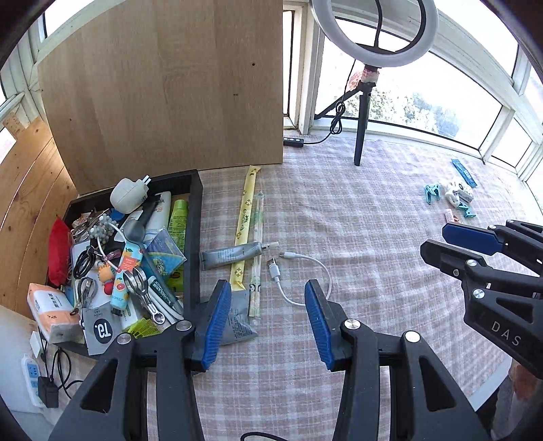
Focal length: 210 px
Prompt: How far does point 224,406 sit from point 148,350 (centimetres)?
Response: Approx. 23.3 centimeters

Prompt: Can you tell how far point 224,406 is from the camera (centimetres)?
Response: Approx. 20.0 centimeters

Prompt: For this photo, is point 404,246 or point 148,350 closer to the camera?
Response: Point 148,350

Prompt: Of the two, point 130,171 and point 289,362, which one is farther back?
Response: Point 130,171

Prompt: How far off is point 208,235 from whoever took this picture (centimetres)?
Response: Approx. 33.2 centimeters

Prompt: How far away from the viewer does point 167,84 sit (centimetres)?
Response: Approx. 26.6 centimeters

